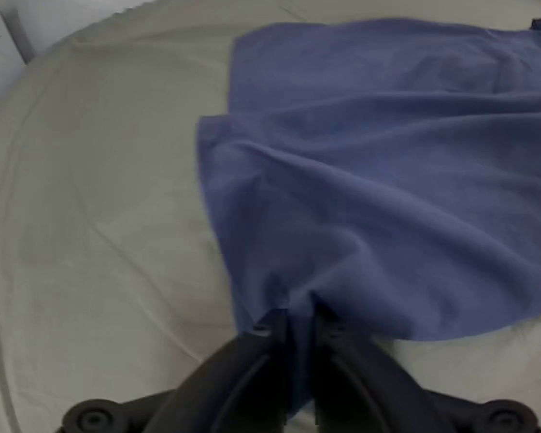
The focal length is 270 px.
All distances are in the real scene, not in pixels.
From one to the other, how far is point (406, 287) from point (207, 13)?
1.601 ft

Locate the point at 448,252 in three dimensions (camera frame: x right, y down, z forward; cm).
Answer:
(8.5, 1.9, 11.3)

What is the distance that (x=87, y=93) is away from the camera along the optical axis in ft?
0.91

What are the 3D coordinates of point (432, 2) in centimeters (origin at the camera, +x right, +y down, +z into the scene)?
(27.8, -37.4, 32.2)

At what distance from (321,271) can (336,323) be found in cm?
2.8

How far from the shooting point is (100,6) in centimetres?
68.4

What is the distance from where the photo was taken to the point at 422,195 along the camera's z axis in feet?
0.43

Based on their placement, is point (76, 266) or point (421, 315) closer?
point (421, 315)

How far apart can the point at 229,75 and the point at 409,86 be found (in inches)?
6.14

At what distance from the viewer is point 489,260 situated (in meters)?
0.10

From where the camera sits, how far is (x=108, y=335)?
0.13m

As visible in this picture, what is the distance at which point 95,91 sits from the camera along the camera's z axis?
27.4 centimetres

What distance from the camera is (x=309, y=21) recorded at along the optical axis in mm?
279

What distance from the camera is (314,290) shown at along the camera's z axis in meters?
0.11

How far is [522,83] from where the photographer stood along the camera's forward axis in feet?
0.54

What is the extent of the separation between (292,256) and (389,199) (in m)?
0.06

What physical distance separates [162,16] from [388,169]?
0.56 m

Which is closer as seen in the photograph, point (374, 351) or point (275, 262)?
point (374, 351)

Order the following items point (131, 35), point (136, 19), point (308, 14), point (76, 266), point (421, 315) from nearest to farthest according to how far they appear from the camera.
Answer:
point (421, 315) < point (76, 266) < point (308, 14) < point (131, 35) < point (136, 19)

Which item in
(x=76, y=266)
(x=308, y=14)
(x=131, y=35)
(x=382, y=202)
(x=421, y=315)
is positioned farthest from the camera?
(x=131, y=35)

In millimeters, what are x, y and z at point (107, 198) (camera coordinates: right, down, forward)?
(-117, -11, 175)

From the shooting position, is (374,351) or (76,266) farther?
(76,266)

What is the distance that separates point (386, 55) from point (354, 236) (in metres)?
0.19
